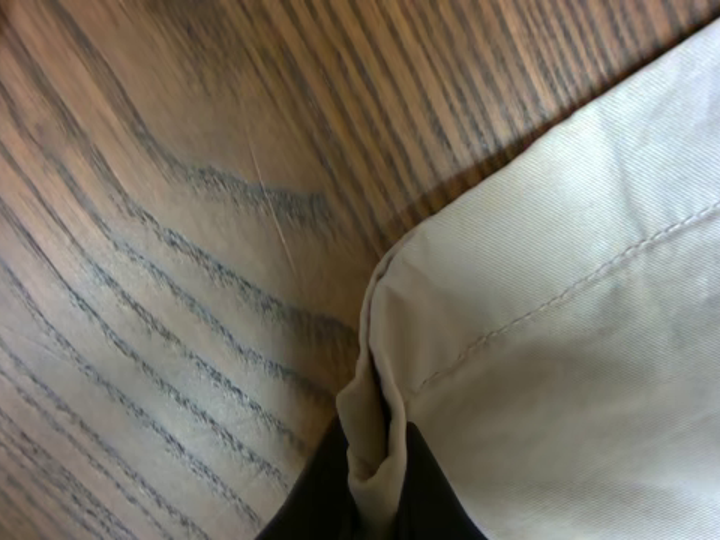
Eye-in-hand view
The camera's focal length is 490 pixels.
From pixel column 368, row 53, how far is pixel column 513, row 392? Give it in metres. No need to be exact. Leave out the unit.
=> 0.07
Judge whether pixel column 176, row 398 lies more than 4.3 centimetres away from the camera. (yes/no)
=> Yes.
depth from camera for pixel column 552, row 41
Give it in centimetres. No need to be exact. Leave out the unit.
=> 8
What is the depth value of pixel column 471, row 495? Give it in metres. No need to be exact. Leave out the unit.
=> 0.10
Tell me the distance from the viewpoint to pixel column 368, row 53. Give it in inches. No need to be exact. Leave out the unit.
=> 3
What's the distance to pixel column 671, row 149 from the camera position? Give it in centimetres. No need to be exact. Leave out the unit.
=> 8
